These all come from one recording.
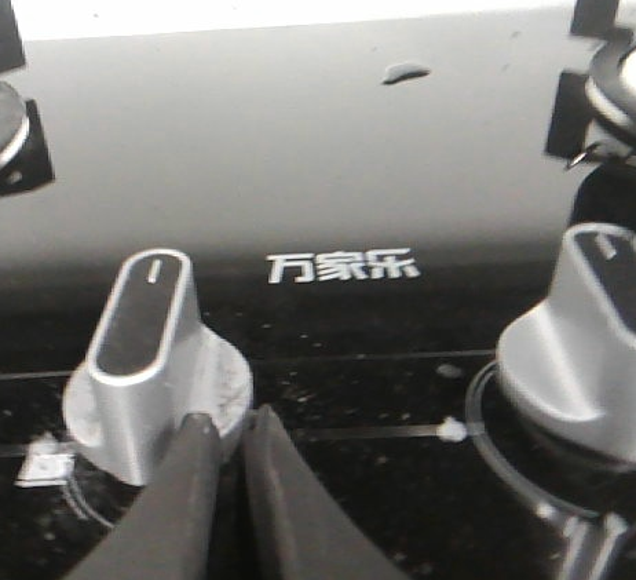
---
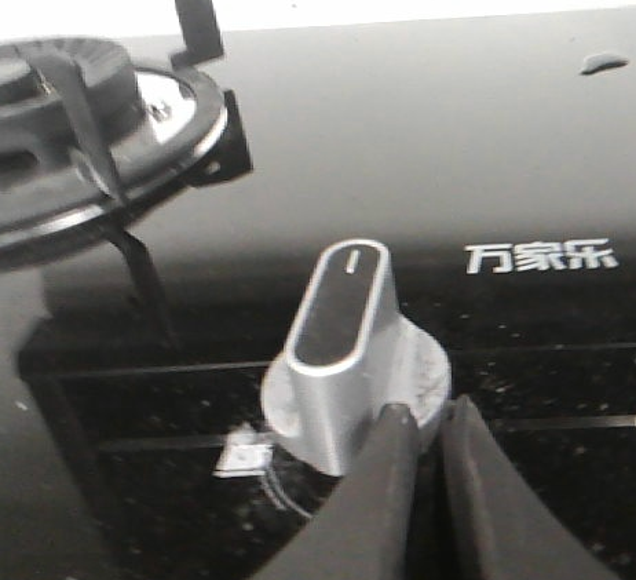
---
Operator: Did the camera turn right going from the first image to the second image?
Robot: no
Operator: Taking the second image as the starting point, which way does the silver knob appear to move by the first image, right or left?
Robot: left
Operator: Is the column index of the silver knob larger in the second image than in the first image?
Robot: yes
